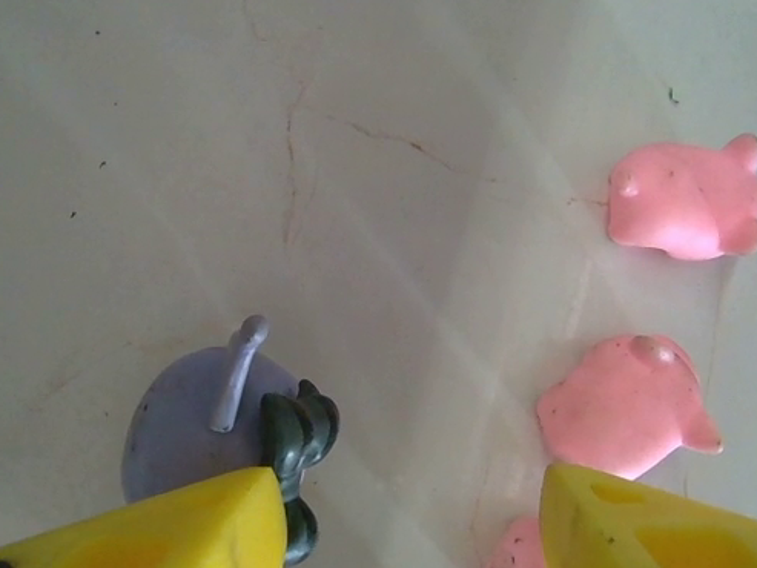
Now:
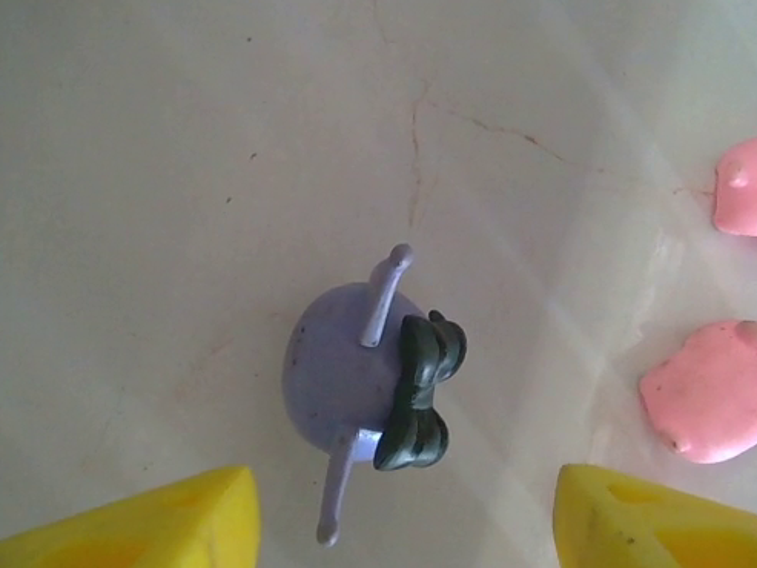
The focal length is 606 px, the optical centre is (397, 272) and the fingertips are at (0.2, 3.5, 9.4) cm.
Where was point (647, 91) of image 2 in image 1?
[538, 98]
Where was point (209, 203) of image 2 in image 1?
[49, 218]
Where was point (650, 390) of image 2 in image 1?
[546, 414]
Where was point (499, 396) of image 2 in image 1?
[389, 429]
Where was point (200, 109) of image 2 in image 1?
[38, 110]
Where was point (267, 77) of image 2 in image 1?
[120, 75]
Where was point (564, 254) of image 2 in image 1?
[455, 269]
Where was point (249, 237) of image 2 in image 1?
[98, 256]
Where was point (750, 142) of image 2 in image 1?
[640, 150]
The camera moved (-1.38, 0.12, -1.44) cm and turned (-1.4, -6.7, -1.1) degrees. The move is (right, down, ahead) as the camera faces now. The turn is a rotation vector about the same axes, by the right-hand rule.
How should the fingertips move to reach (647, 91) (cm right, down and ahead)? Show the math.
Same point in image 1: (538, 98)
Lens distortion: small
Without the rotation = (538, 98) rotated by (1.4, 6.7, 1.1) degrees = (620, 79)
Disparity in x = 620 − 647 = -27 px
Pixels from centre = 620 − 397 = 223 px
Depth = (focal length × move right − pixels from centre × move ahead) ÷ disparity = (606 × (-1.38) − 223 × (-1.44)) ÷ (-27) = (-836.28 − (-321.12)) ÷ (-27) = -515.16 ÷ (-27) = 19.1 cm
Right of the camera ≈ 8.0 cm
Down from the camera ≈ -5.8 cm
Offset = (right, down, depth) − fingertips = (8.0, -5.8, 19.1) − (0.2, 3.5, 9.4) = (7.8, -9.3, 9.7) cm
Would closing now pinch that exact spot? no
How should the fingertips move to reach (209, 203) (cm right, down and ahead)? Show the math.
Same point in image 1: (49, 218)
Lens distortion: small
Without the rotation = (49, 218) rotated by (1.4, 6.7, 1.1) degrees = (138, 201)
Disparity in x = 138 − 209 = -71 px
Pixels from centre = 138 − 397 = -259 px
Depth = (focal length × move right − pixels from centre × move ahead) ÷ disparity = (606 × (-1.38) − (-259) × (-1.44)) ÷ (-71) = (-836.28 − 372.96) ÷ (-71) = -1209.24 ÷ (-71) = 17.0 cm
Right of the camera = (x − centre x) × depth ÷ focal length = (209 − 397) × 17.0 ÷ 606 = -5.3 cm
Down from the camera = (y − centre y) × depth ÷ focal length = (203 − 272) × 17.0 ÷ 606 = -1.9 cm
Offset = (right, down, depth) − fingertips = (-5.3, -1.9, 17.0) − (0.2, 3.5, 9.4) = (-5.5, -5.4, 7.6) cm
Would closing now pinch that exact spot? no
